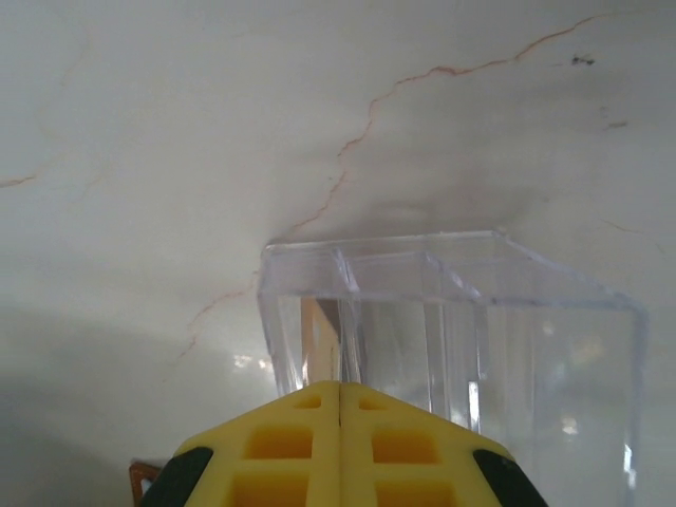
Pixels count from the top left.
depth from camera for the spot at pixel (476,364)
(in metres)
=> That's 0.17 m.
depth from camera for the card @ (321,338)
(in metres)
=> That's 0.18 m.
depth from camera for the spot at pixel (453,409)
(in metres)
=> That's 0.18 m.
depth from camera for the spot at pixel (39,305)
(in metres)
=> That's 0.22 m.
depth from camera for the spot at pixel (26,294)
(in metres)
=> That's 0.22 m.
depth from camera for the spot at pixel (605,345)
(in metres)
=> That's 0.15 m.
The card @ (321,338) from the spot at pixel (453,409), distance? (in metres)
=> approx 0.06 m
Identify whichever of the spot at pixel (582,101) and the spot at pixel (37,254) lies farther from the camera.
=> Probably the spot at pixel (37,254).
